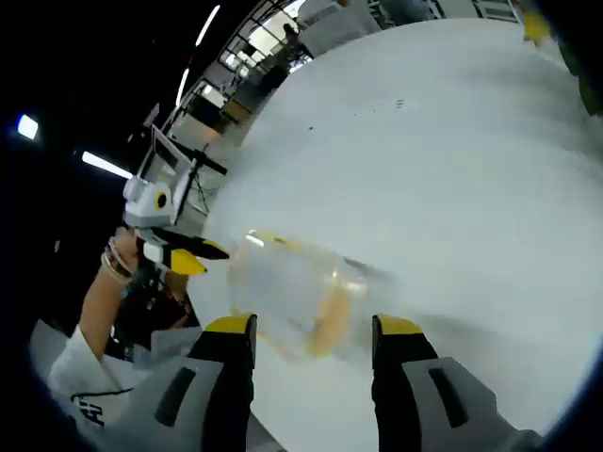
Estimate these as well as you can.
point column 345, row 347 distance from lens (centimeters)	19.3
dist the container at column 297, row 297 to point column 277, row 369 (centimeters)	12.2
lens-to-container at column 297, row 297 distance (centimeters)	26.7
